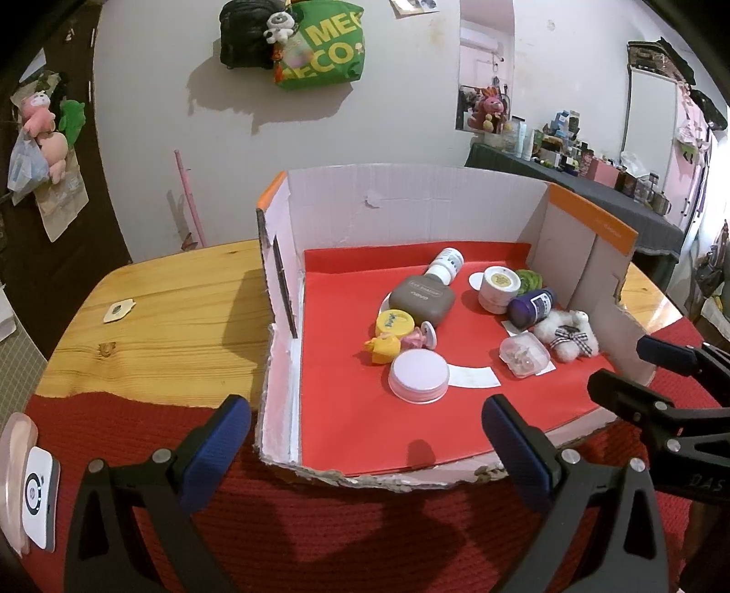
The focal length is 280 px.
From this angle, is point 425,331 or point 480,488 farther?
point 425,331

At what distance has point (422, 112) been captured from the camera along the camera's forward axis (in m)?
0.966

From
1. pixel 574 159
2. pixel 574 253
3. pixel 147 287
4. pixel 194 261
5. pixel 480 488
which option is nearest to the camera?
pixel 480 488

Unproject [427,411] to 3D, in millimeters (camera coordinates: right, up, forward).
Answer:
(38, -59, 164)

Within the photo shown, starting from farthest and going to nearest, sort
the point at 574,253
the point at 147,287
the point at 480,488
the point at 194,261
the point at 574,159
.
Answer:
the point at 574,159
the point at 194,261
the point at 147,287
the point at 574,253
the point at 480,488

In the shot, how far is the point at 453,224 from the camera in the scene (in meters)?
0.265

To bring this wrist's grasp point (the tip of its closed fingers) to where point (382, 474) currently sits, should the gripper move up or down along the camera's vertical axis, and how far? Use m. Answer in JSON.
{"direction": "down", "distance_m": 0.050}

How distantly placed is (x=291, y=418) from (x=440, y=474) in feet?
0.299

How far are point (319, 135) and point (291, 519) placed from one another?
1237mm

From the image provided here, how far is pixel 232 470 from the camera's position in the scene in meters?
0.136

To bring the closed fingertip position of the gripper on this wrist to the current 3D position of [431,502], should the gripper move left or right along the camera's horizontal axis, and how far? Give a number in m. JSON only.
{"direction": "right", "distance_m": 0.036}

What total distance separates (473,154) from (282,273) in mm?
1264

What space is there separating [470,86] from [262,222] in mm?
1339

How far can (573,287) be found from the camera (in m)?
0.228

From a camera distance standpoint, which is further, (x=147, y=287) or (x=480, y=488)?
(x=147, y=287)

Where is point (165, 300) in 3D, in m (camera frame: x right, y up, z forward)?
(-0.230, 0.018, 0.263)

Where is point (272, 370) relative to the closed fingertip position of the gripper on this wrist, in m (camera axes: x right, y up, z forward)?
(-0.048, 0.007, 0.007)

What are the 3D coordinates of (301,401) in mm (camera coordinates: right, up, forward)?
(-41, -55, 170)

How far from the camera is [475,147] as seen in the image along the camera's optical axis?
1.039 meters

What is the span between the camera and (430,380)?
0.550 feet

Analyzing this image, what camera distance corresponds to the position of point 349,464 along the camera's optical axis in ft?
0.449

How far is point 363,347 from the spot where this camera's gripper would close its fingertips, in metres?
0.078

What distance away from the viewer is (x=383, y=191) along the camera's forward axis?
23.8cm

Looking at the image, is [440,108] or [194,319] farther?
[440,108]

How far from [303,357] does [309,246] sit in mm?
113

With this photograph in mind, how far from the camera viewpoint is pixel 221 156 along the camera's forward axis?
0.957 meters

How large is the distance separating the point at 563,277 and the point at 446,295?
14.6 centimetres
